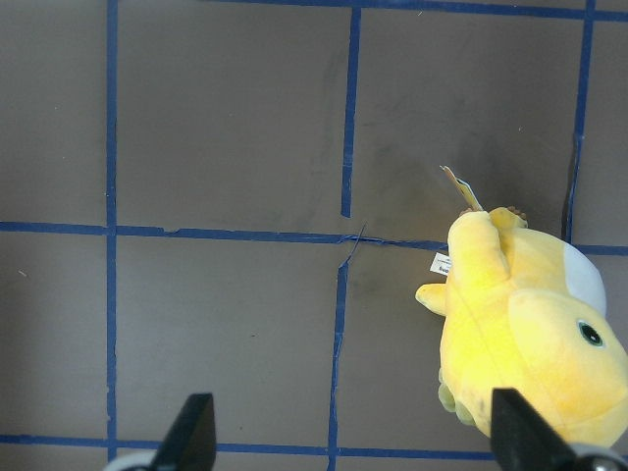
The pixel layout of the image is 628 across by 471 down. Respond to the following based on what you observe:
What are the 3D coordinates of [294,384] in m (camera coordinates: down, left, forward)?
(0.159, 0.022, 0.493)

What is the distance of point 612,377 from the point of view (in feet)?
0.901

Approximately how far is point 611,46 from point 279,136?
1.143ft

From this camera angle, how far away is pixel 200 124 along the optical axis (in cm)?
46.3

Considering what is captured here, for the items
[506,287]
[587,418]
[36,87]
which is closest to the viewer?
[587,418]

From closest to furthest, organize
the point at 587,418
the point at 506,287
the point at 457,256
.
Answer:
the point at 587,418 → the point at 506,287 → the point at 457,256

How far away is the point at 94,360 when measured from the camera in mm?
489

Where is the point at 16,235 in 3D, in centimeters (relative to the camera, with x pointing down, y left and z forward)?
(-0.2, 31.2, 47.4)

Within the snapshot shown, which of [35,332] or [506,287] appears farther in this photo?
[35,332]

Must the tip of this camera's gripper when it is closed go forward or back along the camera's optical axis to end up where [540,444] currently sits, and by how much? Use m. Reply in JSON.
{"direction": "back", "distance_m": 0.047}

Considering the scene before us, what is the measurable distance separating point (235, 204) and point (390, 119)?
18.0 cm

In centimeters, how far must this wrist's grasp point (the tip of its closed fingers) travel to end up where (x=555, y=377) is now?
18.6

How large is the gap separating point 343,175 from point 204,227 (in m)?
0.154

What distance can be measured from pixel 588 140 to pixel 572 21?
12.0cm

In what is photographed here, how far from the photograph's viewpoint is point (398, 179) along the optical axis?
1.542 feet

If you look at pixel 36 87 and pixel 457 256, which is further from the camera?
pixel 36 87

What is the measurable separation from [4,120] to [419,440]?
1.811 ft

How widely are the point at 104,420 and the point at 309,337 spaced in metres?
0.243

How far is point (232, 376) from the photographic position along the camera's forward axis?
1.615ft

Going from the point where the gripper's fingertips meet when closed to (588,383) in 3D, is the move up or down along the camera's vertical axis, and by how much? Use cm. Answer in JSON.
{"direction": "down", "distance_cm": 3.1}

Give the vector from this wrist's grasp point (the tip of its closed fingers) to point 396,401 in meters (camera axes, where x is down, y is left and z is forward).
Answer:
(0.122, -0.077, 0.336)

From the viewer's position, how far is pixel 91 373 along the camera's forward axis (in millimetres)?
491

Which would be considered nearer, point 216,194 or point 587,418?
point 587,418

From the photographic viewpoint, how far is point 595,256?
47.8cm

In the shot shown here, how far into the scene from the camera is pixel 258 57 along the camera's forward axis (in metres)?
0.456

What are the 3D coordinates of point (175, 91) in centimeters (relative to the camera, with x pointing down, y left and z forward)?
(-14.7, 14.1, 45.9)

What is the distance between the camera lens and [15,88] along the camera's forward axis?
457mm
